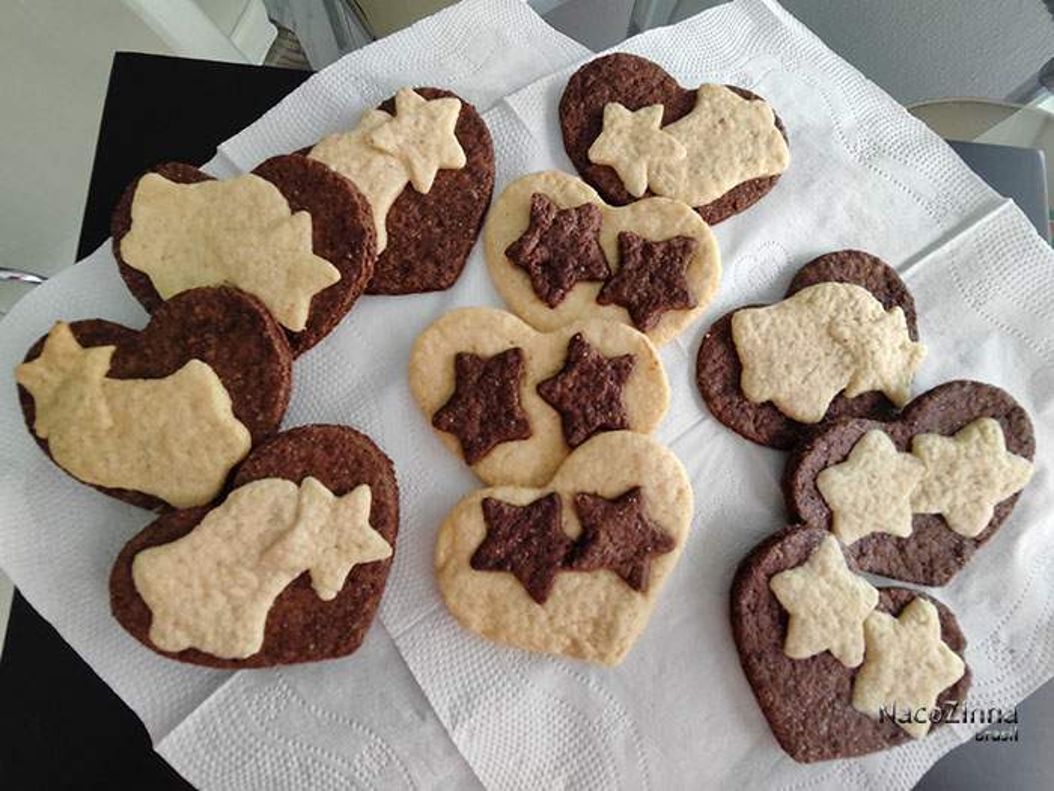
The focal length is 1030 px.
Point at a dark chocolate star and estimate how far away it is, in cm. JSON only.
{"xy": [485, 403], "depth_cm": 26.0}
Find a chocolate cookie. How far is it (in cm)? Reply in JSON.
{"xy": [297, 600], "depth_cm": 24.7}
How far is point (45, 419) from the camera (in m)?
0.251
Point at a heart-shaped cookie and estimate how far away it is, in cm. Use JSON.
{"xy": [288, 582], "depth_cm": 24.6}
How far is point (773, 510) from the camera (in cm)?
26.7
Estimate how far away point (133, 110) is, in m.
0.290
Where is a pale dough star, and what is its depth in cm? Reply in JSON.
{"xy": [905, 666], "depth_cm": 25.2}
